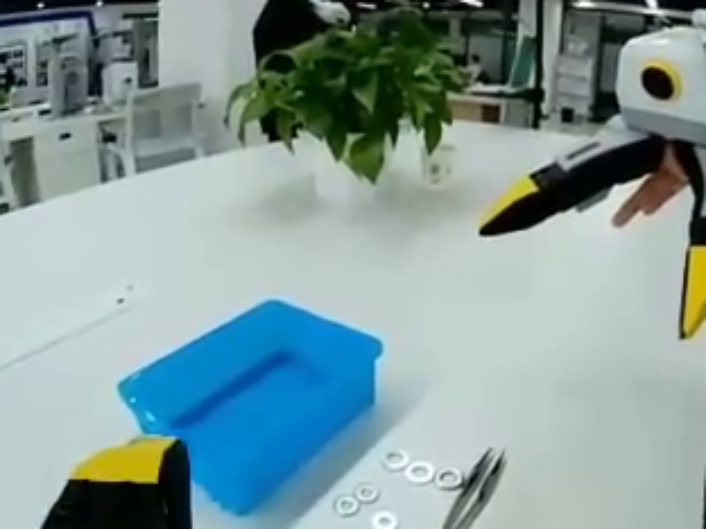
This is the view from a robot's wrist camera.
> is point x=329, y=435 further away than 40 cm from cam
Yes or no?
no
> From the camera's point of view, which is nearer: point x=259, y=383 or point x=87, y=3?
point x=259, y=383
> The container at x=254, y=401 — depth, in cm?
36.4 cm
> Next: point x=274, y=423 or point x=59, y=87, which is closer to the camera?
point x=274, y=423
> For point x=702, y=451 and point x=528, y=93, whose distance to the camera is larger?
point x=528, y=93
